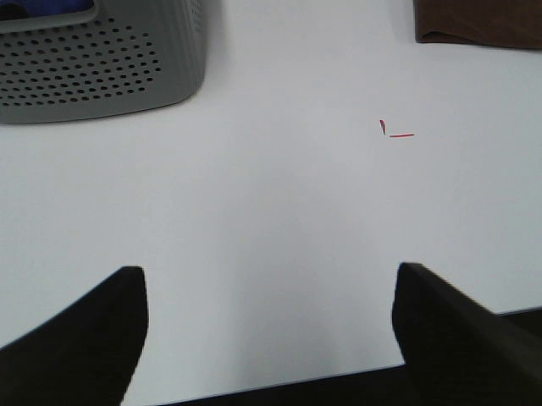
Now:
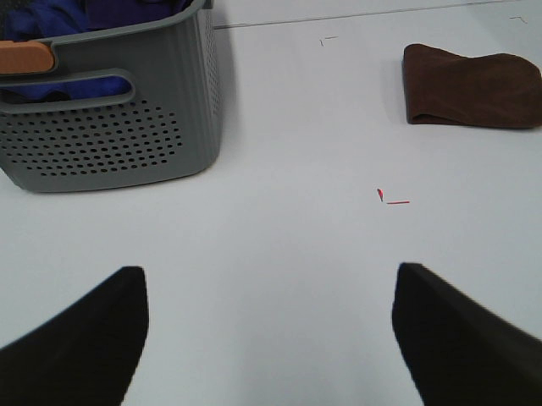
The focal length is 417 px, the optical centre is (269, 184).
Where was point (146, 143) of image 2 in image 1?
[119, 68]
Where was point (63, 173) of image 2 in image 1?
[28, 103]
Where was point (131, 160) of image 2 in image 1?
[104, 88]
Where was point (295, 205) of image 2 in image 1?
[290, 139]
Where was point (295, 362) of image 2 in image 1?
[288, 307]
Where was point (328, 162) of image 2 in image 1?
[326, 89]
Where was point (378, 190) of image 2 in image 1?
[381, 121]
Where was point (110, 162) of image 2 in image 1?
[79, 91]
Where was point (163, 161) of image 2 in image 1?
[141, 88]
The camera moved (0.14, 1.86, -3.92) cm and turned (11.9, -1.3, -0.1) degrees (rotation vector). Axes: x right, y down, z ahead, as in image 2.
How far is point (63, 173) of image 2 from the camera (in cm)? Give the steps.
Same point in image 1: (28, 103)
Lens distortion: small
Without the rotation = (28, 103) rotated by (-11.9, 1.3, 0.1) degrees = (45, 191)
Parallax in x = 45 − 63 = -18 px
Pixels from centre = 45 − 269 = -224 px
Depth = (focal length × move right − pixels from centre × move ahead) / parallax = (417 × 0.14 − (-224) × (-3.92)) / (-18) = (58.38 − 878.08) / (-18) = -819.7 / (-18) = 45.5 cm
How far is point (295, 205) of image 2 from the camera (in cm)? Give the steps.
Same point in image 1: (290, 139)
Lens distortion: small
Without the rotation = (290, 139) rotated by (-11.9, 1.3, 0.1) degrees = (300, 226)
Parallax in y = 226 − 205 = 21 px
Pixels from centre = 226 − 184 = 42 px
Depth = (focal length × move down − pixels from centre × move ahead) / parallax = (417 × 1.86 − 42 × (-3.92)) / 21 = (775.62 − (-164.64)) / 21 = 940.26 / 21 = 44.8 cm
